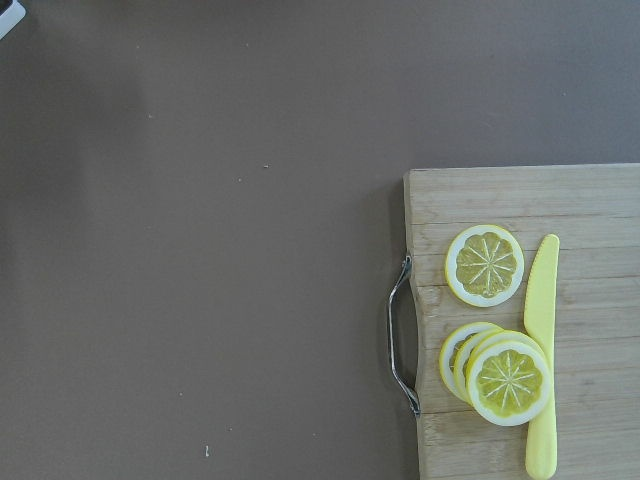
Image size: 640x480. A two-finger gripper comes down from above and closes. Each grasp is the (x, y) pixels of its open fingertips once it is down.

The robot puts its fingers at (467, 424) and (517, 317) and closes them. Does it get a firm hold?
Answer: Yes

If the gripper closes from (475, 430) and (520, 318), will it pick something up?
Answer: Yes

